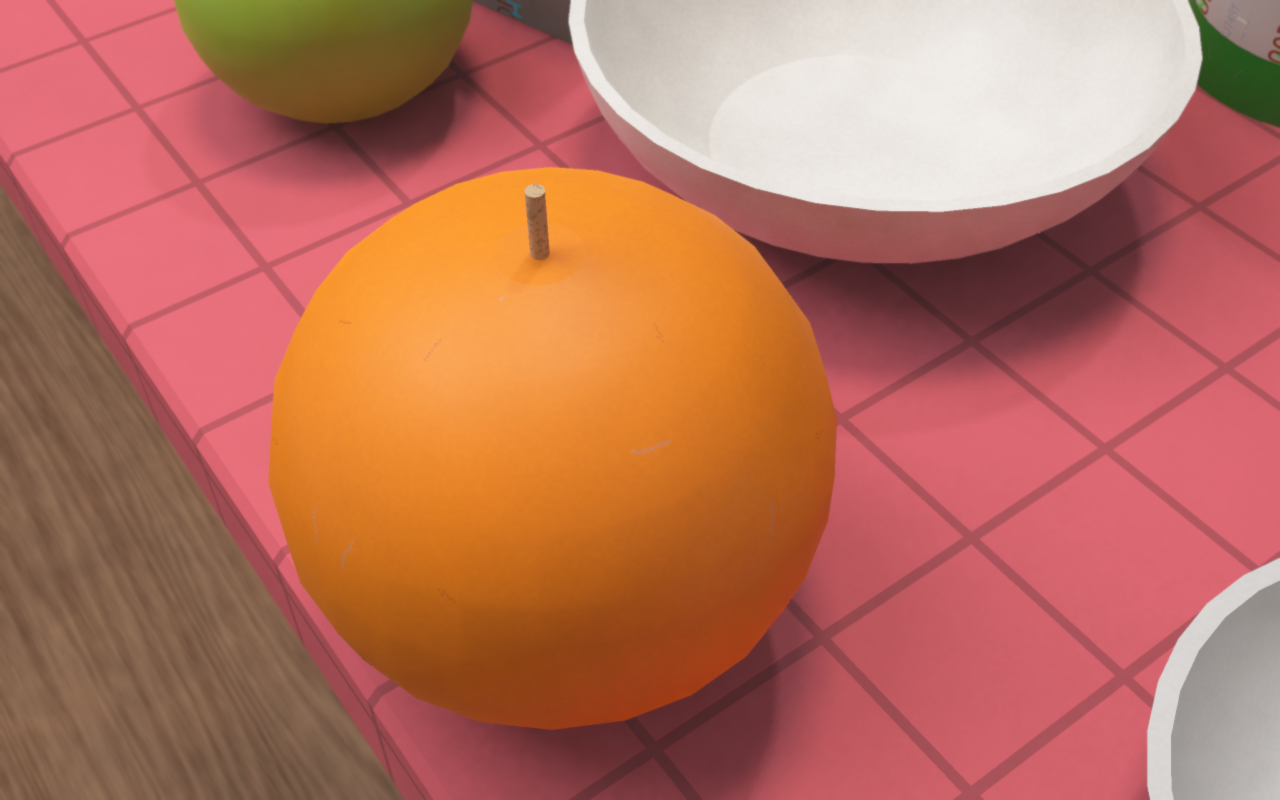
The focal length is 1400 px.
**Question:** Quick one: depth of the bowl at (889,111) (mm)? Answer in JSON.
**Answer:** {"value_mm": 313}

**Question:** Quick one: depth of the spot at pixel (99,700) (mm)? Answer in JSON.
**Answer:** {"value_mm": 1232}

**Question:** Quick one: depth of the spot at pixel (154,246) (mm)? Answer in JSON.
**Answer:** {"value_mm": 291}

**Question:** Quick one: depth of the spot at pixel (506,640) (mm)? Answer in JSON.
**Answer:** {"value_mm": 172}

